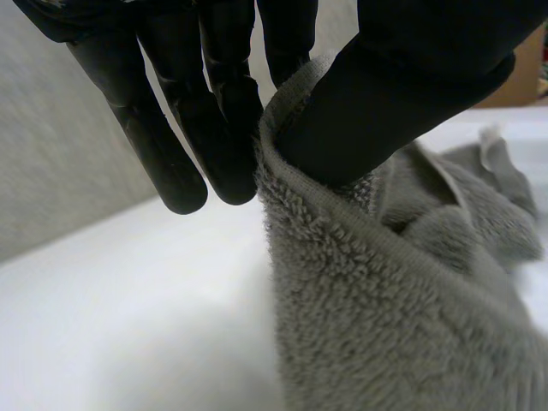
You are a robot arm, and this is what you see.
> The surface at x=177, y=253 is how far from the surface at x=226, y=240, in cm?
6.8
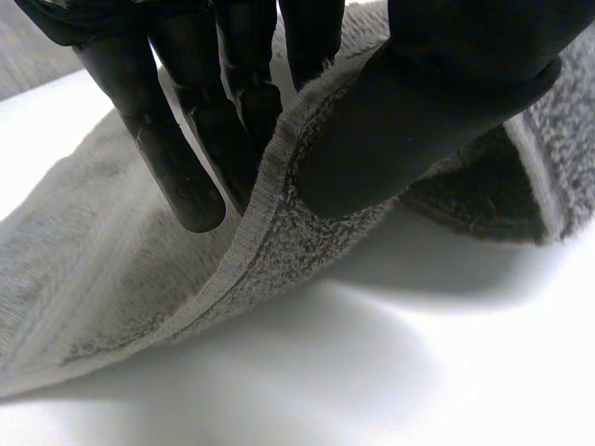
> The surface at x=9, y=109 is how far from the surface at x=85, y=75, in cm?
12.5
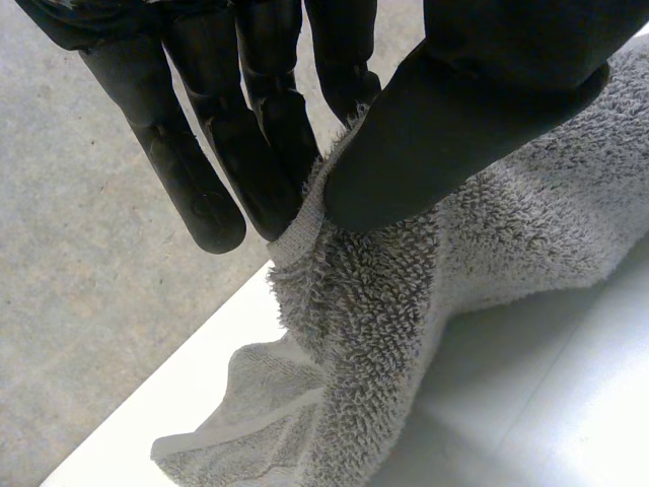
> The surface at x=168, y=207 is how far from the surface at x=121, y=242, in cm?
8.9
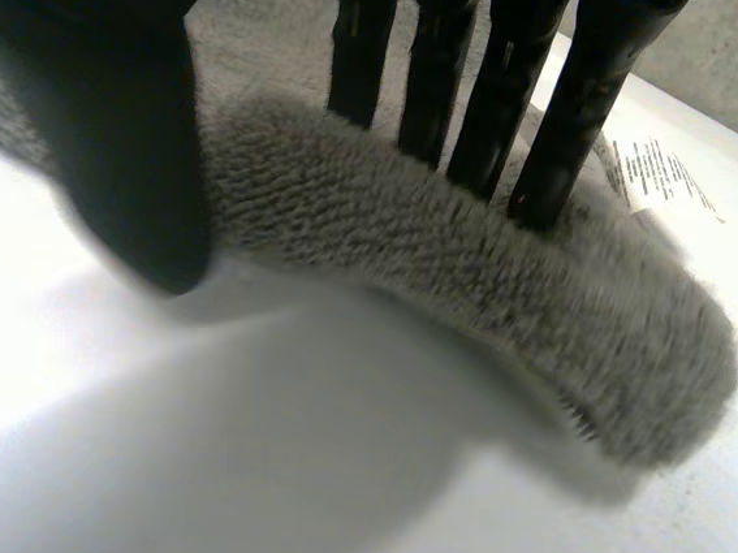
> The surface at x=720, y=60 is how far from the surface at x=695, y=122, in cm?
8.0
